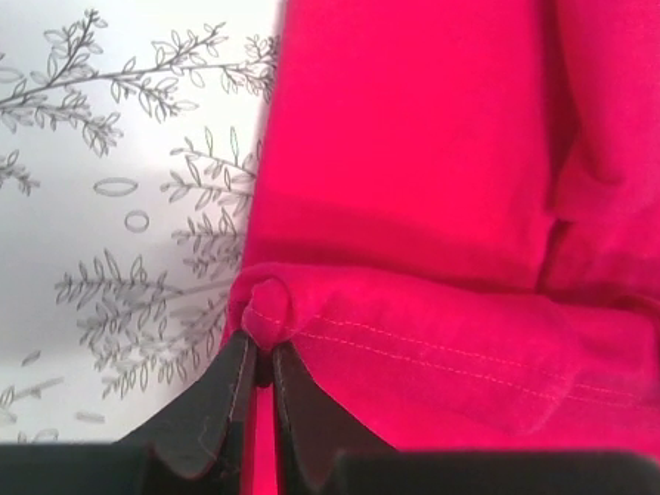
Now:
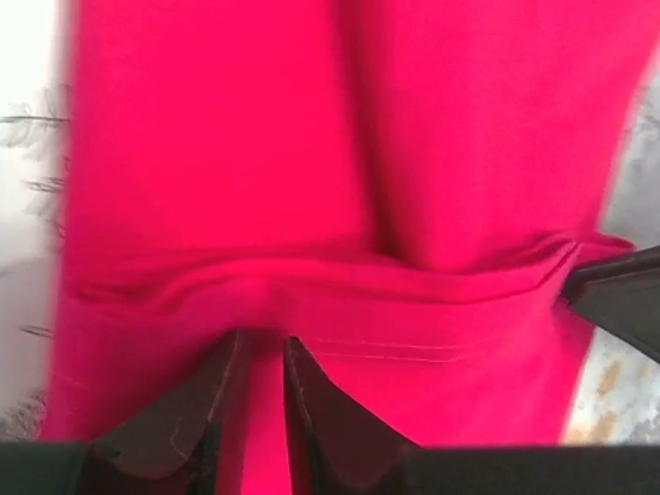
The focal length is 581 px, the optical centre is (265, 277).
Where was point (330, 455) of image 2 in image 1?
on the gripper
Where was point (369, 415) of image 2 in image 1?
on the gripper
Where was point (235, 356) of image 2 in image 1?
on the gripper
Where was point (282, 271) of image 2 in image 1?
moved
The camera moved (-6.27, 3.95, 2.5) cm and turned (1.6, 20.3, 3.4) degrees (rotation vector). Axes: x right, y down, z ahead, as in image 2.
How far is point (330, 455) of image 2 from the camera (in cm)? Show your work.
In image 1: it moves with the camera, so can't triangulate
Estimated depth ≈ 7.3 cm
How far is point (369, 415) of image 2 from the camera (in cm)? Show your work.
In image 1: it moves with the camera, so can't triangulate
Estimated depth ≈ 9.2 cm
